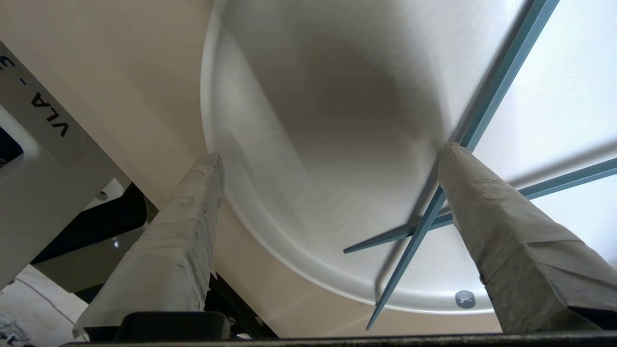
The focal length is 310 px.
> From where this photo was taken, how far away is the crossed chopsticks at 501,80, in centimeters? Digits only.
13.0
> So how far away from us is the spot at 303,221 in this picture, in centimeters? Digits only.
19.0
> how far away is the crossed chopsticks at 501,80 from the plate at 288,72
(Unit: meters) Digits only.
0.091
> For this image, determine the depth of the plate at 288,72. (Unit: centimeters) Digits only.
13.9
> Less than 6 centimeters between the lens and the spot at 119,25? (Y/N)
N
